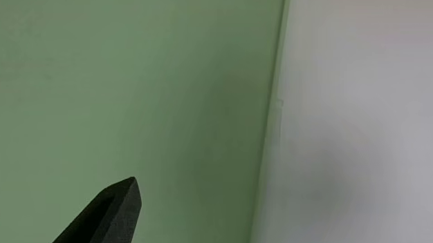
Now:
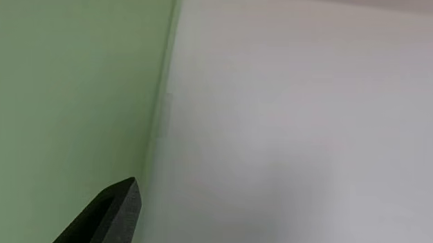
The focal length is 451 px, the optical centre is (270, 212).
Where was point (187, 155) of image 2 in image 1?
[300, 163]
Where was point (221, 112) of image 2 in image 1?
[334, 116]
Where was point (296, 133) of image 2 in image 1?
[415, 137]
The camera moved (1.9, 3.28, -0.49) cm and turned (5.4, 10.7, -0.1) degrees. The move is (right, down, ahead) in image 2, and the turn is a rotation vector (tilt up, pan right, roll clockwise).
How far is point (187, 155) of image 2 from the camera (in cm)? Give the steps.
In image 1: (300, 163)
Lens distortion: small
With the camera's turn undone = (300, 163) rotated by (-5.4, -10.7, 0.1) degrees = (216, 206)
Disparity in y = 206 - 155 = 51 px
Pixels from centre = 206 - 212 = -6 px
Depth = (focal length * move down - pixels from centre * move ahead) / disparity = (451 * 3.28 - (-6) * (-0.49)) / 51 = (1479.28 - 2.94) / 51 = 1476.34 / 51 = 28.9 cm
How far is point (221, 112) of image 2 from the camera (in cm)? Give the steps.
In image 1: (334, 116)
Lens distortion: small
With the camera's turn undone = (334, 116) rotated by (-5.4, -10.7, 0.1) degrees = (249, 160)
Disparity in y = 160 - 112 = 48 px
Pixels from centre = 160 - 212 = -52 px
Depth = (focal length * move down - pixels from centre * move ahead) / disparity = (451 * 3.28 - (-52) * (-0.49)) / 48 = (1479.28 - 25.48) / 48 = 1453.8 / 48 = 30.3 cm
